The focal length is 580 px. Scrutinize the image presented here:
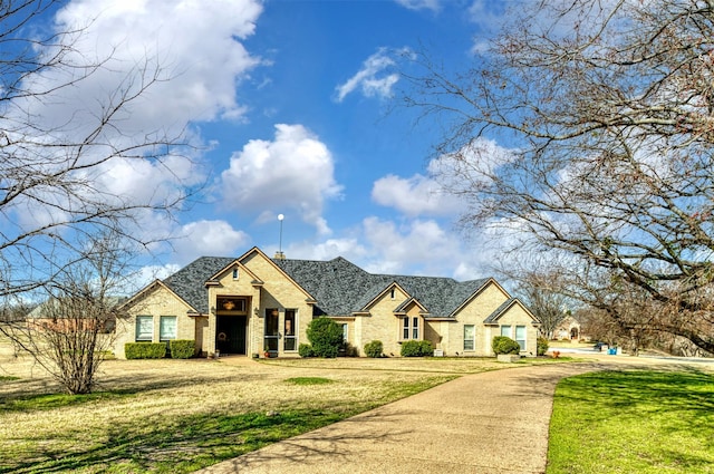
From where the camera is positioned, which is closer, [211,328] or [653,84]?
[653,84]

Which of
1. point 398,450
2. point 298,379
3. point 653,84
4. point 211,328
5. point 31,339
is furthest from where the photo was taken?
point 211,328

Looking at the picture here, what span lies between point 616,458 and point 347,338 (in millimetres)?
27633

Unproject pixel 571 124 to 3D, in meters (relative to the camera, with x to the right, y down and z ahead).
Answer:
(2.75, -1.44, 7.38)

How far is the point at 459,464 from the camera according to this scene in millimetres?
8367

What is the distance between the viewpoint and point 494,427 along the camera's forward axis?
1127 cm

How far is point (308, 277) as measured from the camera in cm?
3959

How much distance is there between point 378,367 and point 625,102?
21.2 metres

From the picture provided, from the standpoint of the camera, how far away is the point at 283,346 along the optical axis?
3381 centimetres

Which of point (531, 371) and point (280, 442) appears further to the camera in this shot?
point (531, 371)

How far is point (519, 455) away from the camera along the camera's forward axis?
9094 mm

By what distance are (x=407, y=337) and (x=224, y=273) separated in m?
12.1

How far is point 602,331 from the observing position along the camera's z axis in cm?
1126

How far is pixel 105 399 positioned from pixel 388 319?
75.1 feet

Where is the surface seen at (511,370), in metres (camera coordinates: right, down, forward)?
(6.75, 5.85, 25.19)

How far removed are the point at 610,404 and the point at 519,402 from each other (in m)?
2.51

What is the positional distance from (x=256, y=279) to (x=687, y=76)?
2855 cm

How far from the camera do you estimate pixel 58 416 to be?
40.8 ft

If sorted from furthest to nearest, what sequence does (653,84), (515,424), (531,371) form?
(531,371), (515,424), (653,84)

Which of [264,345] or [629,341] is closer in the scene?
[629,341]

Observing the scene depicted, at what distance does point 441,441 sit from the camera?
32.3ft

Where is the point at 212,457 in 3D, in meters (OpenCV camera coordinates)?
(-2.10, 3.21, 8.37)

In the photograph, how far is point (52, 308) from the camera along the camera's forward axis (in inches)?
277
